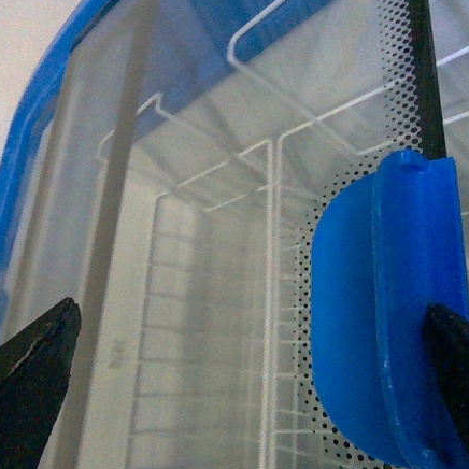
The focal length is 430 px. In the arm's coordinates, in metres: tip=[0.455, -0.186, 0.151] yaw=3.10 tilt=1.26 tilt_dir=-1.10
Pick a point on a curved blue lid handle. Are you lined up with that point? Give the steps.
Curved blue lid handle: at (373, 320)
Where the gripper would land if it went straight down: (327, 333)
Error right in the picture ≈ 0.015 m
Error up in the picture ≈ 0.001 m
Picture right, in the arm's axes = (cos(yaw), sin(yaw)) = (cos(3.10), sin(3.10)) = (-0.999, 0.042)
Picture up, in the arm's axes = (-sin(yaw), cos(yaw)) = (-0.042, -0.999)
Move = error right × picture right + error up × picture up = 0.015 × (-0.999, 0.042) + 0.001 × (-0.042, -0.999) = (-0.015, 0.000) m
Goal = tip + move = (0.455, -0.186) + (-0.015, 0.000) = (0.440, -0.186) m
Distance to move = √((-0.015)² + 0.000²) = 0.015 m
Lined up (within 0.02 m)? 0.015 < 0.02, so yes
